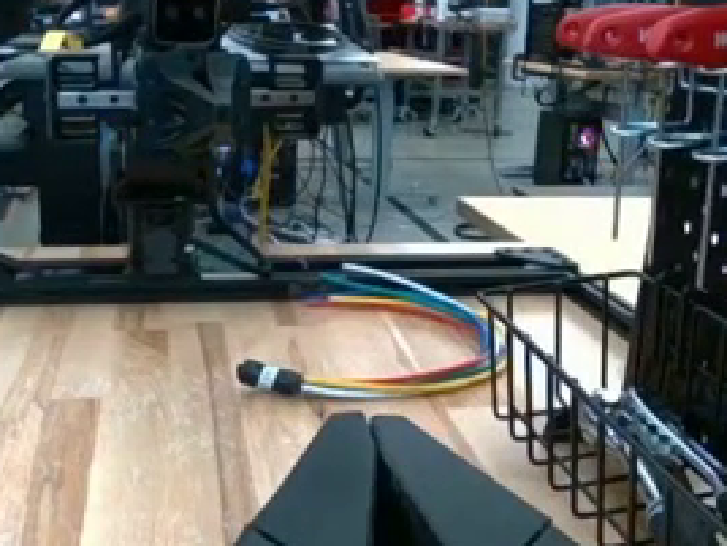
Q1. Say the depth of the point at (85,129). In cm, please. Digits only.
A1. 55.8

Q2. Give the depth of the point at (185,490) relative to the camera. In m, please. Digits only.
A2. 0.456

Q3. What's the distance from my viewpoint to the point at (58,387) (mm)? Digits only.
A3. 567

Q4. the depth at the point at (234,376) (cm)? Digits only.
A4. 60.3

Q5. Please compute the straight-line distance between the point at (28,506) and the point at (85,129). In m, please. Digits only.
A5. 0.248

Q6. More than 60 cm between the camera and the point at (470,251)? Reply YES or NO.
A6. YES

